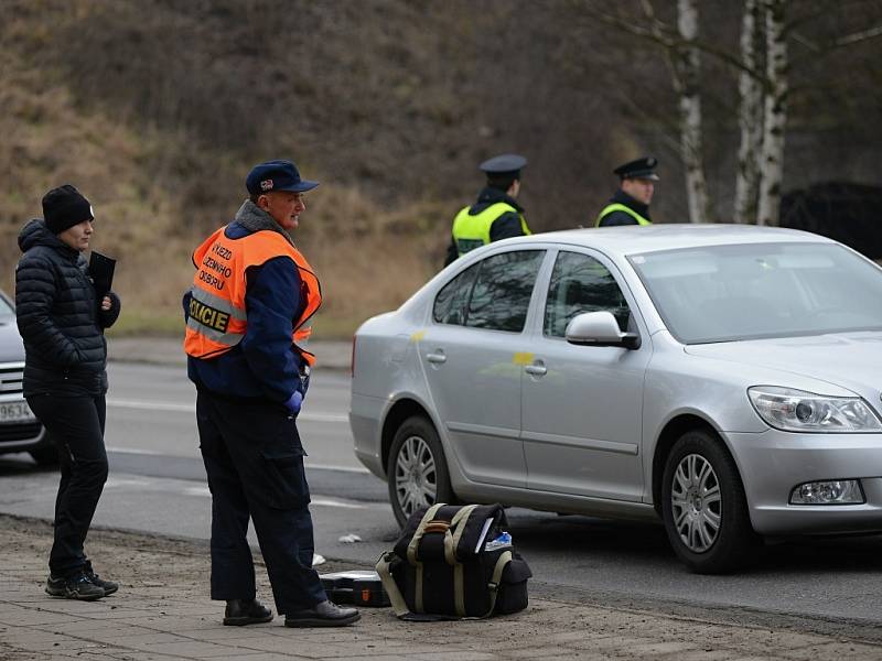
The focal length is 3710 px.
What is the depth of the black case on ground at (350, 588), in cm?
1557.8
